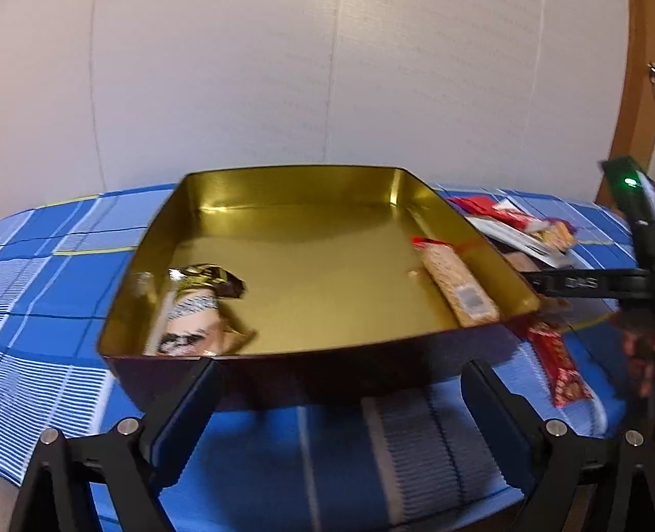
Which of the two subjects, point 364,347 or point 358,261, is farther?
point 358,261

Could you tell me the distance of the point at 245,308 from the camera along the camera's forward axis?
0.24m

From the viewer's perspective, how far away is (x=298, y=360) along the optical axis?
14.3 centimetres

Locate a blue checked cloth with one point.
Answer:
(36,282)

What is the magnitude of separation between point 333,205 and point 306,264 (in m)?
0.13

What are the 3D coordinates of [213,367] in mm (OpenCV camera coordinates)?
(-41, 35, 102)

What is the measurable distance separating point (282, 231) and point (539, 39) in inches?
24.31

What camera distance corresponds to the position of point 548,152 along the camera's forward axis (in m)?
0.54

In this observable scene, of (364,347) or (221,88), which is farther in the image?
(221,88)

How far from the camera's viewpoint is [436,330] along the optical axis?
9.02 inches

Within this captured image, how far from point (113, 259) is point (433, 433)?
332 mm

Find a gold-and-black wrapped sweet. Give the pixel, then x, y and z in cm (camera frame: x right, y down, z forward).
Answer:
(200, 308), at (-8.0, 2.6, 18.6)

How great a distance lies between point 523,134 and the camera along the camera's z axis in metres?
0.51

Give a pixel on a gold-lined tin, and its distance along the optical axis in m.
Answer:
(292, 241), 0.322 m

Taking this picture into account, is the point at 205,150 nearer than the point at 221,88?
No

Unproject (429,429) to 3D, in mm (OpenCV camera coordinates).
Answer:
(58, 95, 158)

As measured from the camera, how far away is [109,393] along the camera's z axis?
15.8 cm

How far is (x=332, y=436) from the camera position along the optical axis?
0.15m

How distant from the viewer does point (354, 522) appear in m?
0.11

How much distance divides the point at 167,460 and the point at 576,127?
33.50 inches
